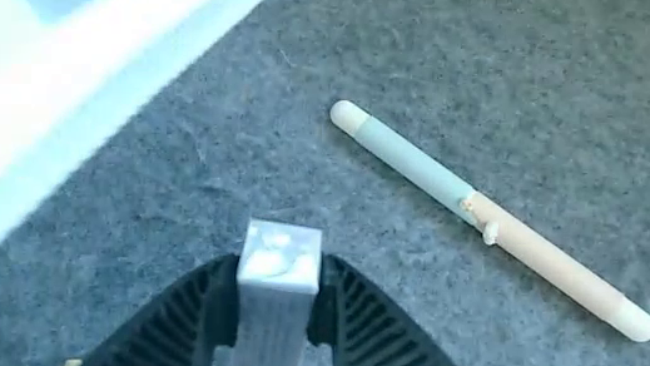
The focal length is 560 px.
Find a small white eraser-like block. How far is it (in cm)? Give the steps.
Location: (282, 255)
Opposite edges: (239, 322), (306, 333)
Apparent size = √((306 - 239)² + (333 - 322)²) = 68 px
Real size ≈ 1.5 cm
Depth = focal length × real size / apparent size = 560 × 1.5 / 68 = 12.4 cm
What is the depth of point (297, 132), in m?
0.234
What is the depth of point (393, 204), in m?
0.225
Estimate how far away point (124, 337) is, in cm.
9.7
